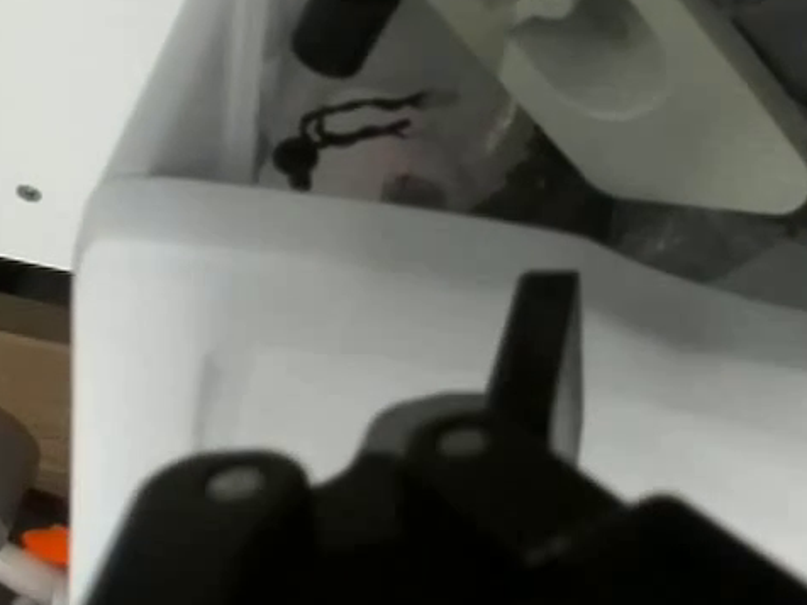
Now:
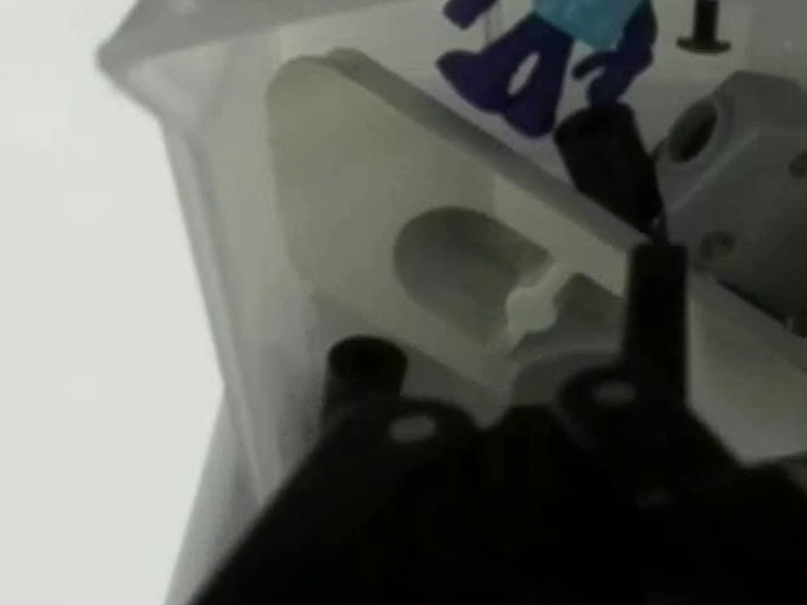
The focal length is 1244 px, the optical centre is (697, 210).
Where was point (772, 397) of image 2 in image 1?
[755, 160]
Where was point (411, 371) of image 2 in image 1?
[401, 11]
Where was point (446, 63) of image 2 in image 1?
out of view
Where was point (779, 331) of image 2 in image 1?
[779, 94]
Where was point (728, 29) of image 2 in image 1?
out of view
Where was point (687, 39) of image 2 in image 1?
out of view
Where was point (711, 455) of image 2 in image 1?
on the gripper
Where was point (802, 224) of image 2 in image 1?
out of view
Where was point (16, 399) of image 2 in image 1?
out of view
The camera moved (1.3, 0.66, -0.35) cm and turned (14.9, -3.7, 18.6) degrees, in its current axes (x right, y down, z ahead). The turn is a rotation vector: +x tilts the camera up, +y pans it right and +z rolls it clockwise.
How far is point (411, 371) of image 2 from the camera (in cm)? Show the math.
In image 1: (401, 11)
Lens distortion: small
Without the rotation = (401, 11) rotated by (-14.9, 3.7, -18.6) degrees = (488, 422)
Shift in x = 488 − 411 = 77 px
Pixels from centre = 488 − 697 = -209 px
Depth = (focal length × move right − pixels from centre × move ahead) ÷ shift = (1244 × 1.3 − (-209) × (-0.35)) ÷ 77 = (1617.2 − 73.15) ÷ 77 = 1544.05 ÷ 77 = 20.1 cm
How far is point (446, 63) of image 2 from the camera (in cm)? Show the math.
In image 1: out of view, so can't triangulate
Depth by eye ≈ 17.1 cm
